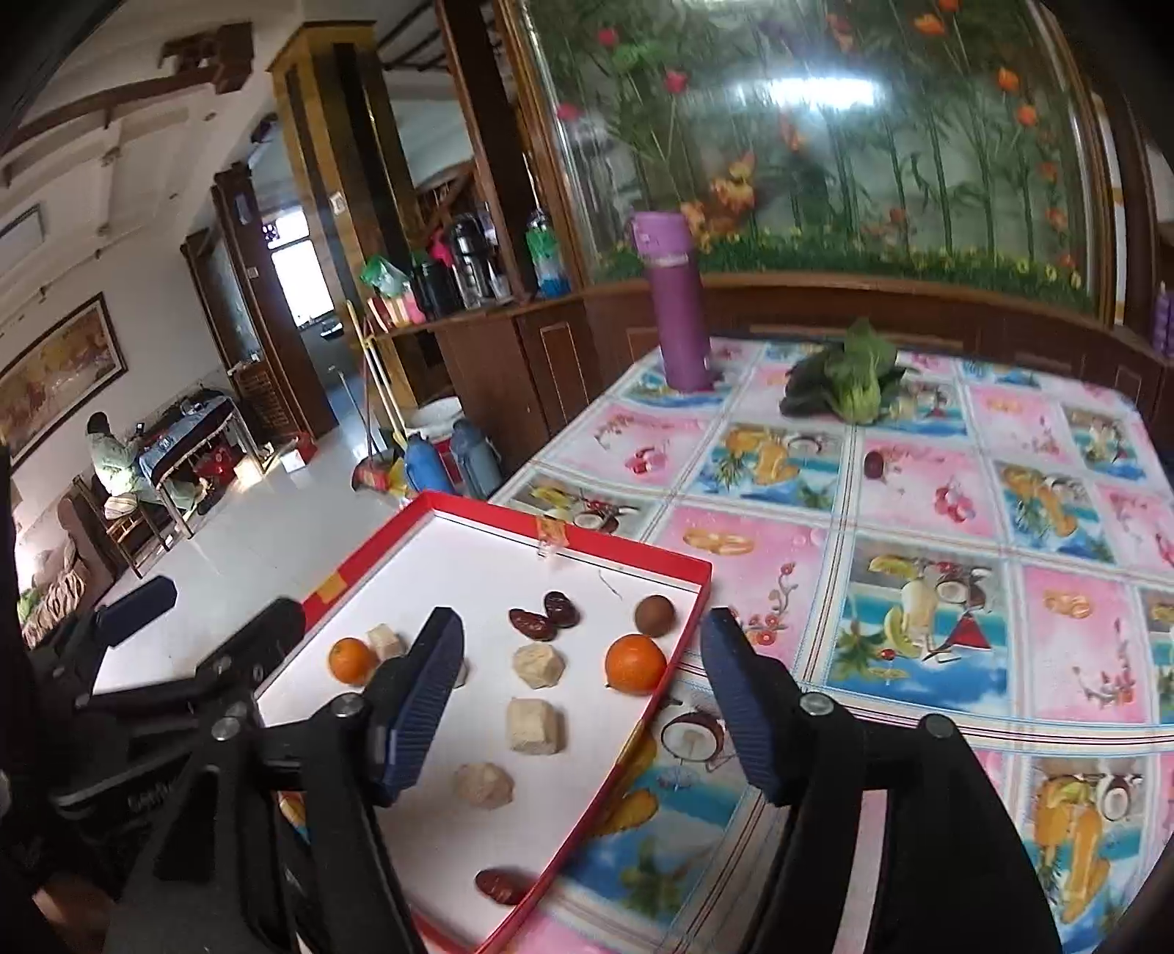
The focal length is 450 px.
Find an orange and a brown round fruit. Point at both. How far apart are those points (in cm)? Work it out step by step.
Orange: pixel (633, 664), depth ≈ 21.9 cm
Brown round fruit: pixel (654, 610), depth ≈ 26.2 cm
Gap across the image ≈ 2.4 cm
Depth gap = 26.2 - 21.9 = 4.3 cm
Total distance = √(gap across the image² + depth gap²) = √(2.4² + 4.3²) = 4.9 cm
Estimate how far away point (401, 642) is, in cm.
28.8
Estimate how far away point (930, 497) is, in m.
0.289
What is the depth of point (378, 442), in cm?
219.5
